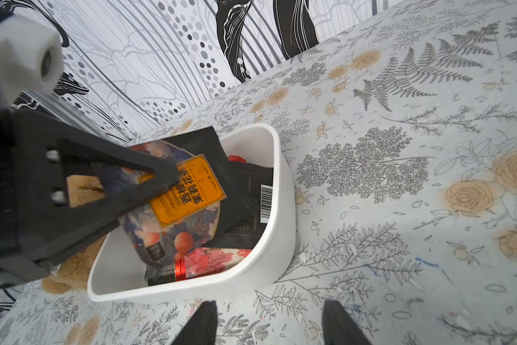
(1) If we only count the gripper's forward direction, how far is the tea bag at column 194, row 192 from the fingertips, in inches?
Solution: about 3 in
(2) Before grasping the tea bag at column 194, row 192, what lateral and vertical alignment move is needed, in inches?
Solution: 2 in to the left; 0 in up
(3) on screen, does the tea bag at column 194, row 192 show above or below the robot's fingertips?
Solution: above
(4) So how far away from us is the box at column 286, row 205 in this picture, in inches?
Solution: about 8 in
